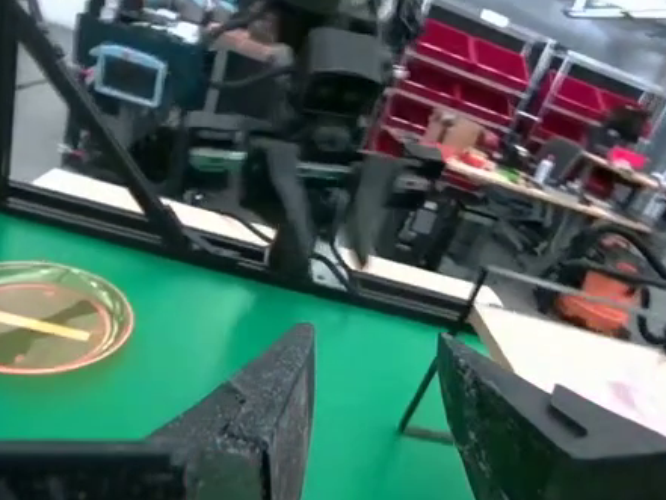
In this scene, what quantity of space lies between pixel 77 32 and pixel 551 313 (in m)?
2.991

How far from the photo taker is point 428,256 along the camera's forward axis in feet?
9.552

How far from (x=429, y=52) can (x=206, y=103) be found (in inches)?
84.30

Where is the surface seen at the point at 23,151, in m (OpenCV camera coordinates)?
(-1.713, -0.542, 2.659)

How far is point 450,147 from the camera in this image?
121.49 inches

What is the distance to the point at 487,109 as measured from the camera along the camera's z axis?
4092mm

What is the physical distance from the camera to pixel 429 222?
9.306 feet

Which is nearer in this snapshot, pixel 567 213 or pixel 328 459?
pixel 328 459

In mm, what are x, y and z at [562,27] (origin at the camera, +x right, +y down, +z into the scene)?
(2092, -2025, 4512)

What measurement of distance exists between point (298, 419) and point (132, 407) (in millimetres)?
336

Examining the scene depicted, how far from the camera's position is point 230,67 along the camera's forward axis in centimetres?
249.7

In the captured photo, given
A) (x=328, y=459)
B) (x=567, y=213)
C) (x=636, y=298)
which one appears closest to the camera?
(x=328, y=459)

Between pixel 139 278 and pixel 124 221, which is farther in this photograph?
pixel 124 221

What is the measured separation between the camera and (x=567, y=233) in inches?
134.15

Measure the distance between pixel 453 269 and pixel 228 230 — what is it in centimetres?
251.9

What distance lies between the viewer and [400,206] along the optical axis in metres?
0.376

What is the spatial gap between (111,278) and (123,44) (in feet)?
7.028

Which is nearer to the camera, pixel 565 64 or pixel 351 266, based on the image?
pixel 351 266

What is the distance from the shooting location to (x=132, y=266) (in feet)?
1.784

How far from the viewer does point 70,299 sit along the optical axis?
44.9cm

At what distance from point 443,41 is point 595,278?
2175 millimetres

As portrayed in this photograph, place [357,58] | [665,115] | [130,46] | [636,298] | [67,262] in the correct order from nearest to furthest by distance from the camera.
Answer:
[357,58] < [67,262] < [130,46] < [636,298] < [665,115]

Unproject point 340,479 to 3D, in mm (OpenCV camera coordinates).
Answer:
(6, 178, 376)
